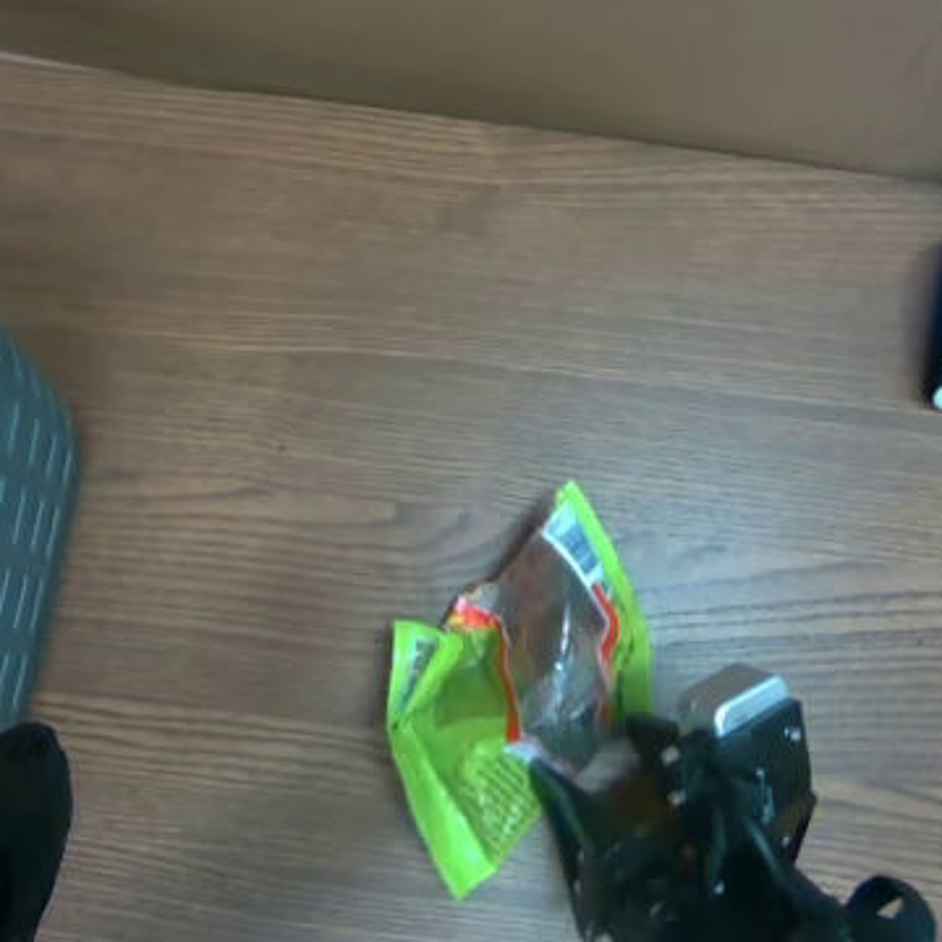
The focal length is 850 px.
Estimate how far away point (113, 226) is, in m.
0.516
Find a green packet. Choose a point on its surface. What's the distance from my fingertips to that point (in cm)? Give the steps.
Where the fingertips would meet: pixel (496, 774), depth ≈ 9.5 cm
Green packet: pixel (519, 681), depth ≈ 41.5 cm
Ahead = object depth - fingertip depth = 41.5 - 9.5 = 32.0 cm
Right of the fingertips ≈ 0.8 cm
Down from the fingertips ≈ 6.8 cm
Straight-line distance = sqrt(ahead^2 + right^2 + down^2) = sqrt(32.0^2 + 0.8^2 + 6.8^2) = 32.7 cm
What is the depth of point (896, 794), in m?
0.457
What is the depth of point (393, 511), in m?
0.482
